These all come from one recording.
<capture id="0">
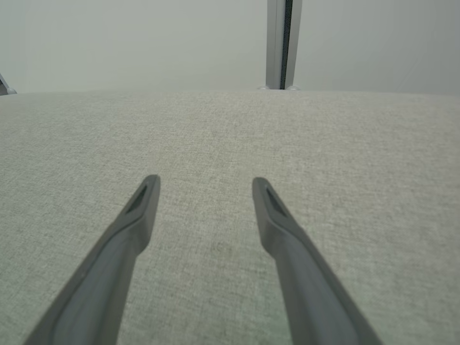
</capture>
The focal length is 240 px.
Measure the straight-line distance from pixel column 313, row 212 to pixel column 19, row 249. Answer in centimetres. Around 18.3 cm, point to point.
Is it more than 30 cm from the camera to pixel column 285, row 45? yes
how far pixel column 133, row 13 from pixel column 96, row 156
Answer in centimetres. Roughly 51.3 cm.
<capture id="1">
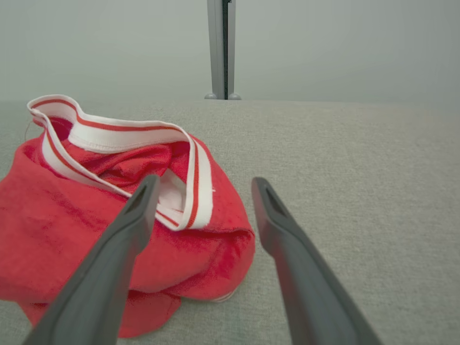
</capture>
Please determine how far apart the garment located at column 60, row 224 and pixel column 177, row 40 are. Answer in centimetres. Best guess: 61.2 cm.
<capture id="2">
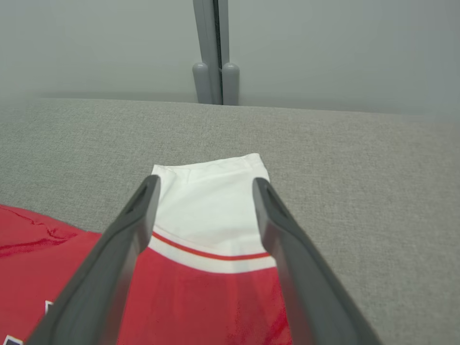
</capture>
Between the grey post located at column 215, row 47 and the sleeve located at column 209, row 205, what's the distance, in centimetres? Somewhere around 42.7 cm.
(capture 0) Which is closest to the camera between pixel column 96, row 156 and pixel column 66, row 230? pixel column 66, row 230
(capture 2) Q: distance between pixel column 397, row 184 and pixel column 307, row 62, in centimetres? They're about 35.8 cm apart.
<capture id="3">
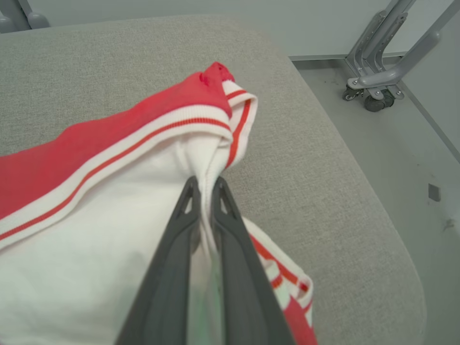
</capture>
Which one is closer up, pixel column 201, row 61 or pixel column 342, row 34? Pixel column 201, row 61 is in front.
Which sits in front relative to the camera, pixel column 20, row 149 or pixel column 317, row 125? It's pixel column 20, row 149.
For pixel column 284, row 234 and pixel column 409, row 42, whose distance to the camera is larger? Pixel column 409, row 42 is deeper.
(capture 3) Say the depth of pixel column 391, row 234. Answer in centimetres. It's 22.3 cm away.
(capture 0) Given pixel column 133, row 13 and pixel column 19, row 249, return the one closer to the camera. The closer one is pixel column 19, row 249.
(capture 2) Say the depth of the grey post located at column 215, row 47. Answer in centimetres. The depth is 50.9 cm.
